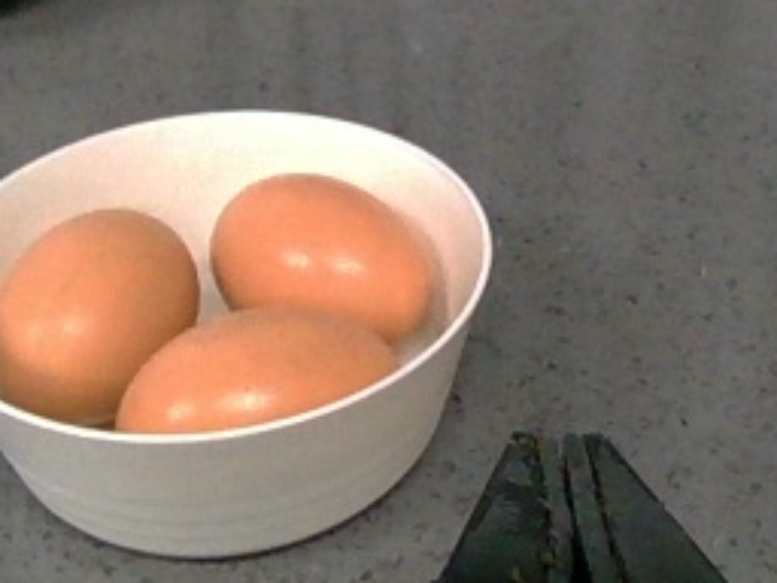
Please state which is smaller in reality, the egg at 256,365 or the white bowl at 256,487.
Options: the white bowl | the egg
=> the egg
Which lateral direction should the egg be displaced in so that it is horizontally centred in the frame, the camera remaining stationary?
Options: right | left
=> right
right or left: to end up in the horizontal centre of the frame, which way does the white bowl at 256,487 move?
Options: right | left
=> right
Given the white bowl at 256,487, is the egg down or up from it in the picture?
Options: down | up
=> up
